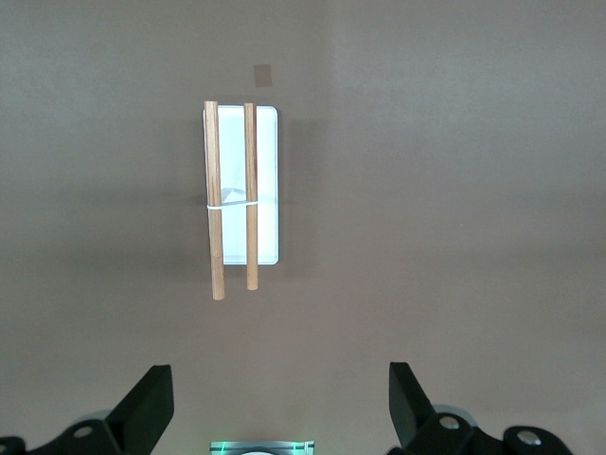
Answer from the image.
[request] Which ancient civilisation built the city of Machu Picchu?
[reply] The Inca
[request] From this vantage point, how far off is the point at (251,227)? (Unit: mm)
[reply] 472 millimeters.
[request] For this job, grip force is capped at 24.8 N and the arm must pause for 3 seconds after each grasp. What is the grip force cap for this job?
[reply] 24.8 N
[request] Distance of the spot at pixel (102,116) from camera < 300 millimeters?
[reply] No.
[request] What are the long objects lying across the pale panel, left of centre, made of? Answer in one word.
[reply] Wood
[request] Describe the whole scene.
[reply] Two wooden sticks, joined by a thin white band, lie over a white rectangular panel with rounded corners on a plain grey-brown surface. A small brown square sits just above them. Black gripper parts reach in from the lower corners, and part of a teal-lit device shows at the bottom edge.
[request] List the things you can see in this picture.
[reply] Two wooden sticks, a white rounded panel, a small brown square, black gripper fingers, and a teal-lit device at the bottom edge
